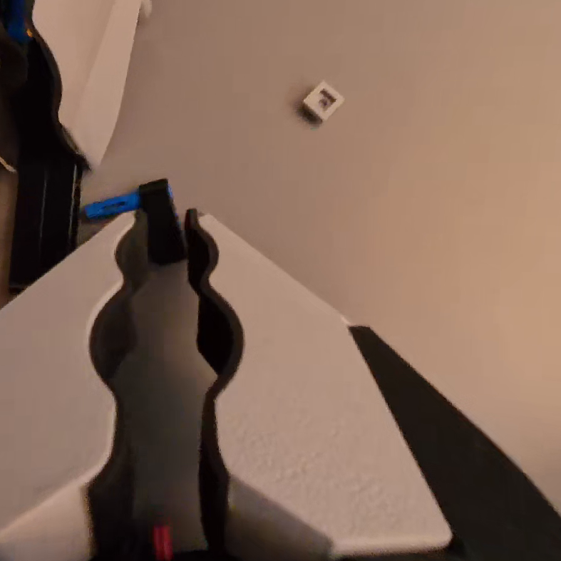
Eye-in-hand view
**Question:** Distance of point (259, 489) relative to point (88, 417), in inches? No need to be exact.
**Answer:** 1in

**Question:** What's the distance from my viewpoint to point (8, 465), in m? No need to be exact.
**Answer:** 0.07m

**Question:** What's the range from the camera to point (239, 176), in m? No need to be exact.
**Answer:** 0.16m

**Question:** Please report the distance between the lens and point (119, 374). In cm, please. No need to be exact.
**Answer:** 15cm

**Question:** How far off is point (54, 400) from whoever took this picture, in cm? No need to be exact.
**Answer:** 8cm

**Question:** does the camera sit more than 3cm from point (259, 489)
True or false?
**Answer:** True

